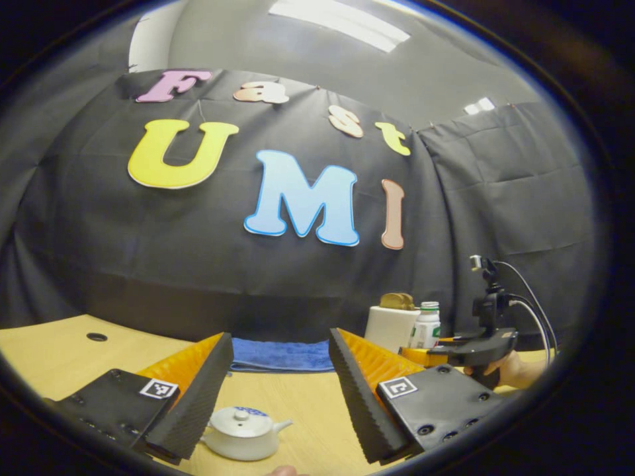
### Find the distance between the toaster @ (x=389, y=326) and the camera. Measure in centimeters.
56.0 centimeters

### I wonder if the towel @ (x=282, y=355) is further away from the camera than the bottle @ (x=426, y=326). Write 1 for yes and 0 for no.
1

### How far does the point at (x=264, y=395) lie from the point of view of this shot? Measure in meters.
0.279 meters

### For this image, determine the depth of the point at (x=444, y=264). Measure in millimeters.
954 millimeters

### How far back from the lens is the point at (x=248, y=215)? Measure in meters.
0.578 meters

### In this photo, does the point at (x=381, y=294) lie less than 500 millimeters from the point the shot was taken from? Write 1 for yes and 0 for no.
0

